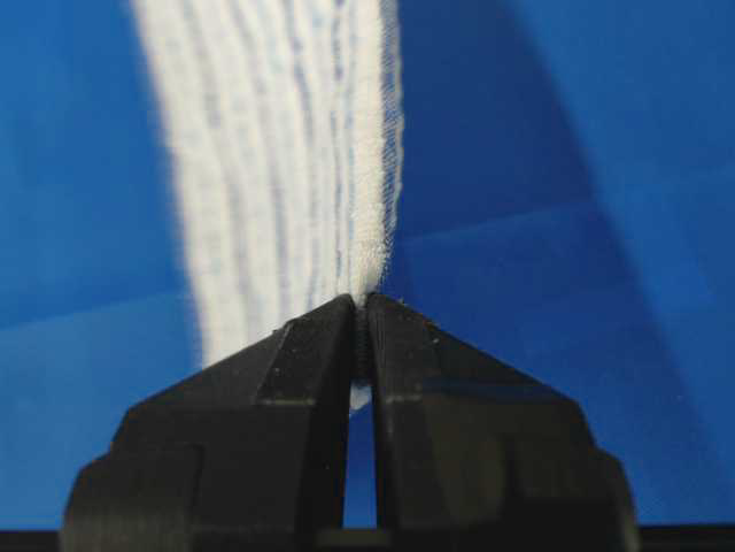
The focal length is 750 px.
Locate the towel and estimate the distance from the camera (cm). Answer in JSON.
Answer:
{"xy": [288, 161], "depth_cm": 30.4}

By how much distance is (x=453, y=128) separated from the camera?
0.31m

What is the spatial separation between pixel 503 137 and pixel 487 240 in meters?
0.05

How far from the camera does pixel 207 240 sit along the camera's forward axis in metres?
0.30

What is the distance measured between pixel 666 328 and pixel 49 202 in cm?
25.5

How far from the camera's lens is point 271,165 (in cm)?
30.5

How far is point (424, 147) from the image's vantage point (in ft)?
1.01

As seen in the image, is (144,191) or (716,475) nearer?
(716,475)

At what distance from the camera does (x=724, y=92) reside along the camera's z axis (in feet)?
1.00

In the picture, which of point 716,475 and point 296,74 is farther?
point 296,74

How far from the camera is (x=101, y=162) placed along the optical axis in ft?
1.06

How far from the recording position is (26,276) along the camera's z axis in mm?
309

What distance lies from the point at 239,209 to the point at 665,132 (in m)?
0.17

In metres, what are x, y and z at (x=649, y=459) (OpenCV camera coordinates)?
(0.097, 0.059, 0.253)

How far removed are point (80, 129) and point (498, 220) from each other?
18.8cm

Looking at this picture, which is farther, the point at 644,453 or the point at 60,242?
the point at 60,242

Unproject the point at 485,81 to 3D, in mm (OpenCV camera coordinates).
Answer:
(52, -88, 318)

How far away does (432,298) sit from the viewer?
284mm
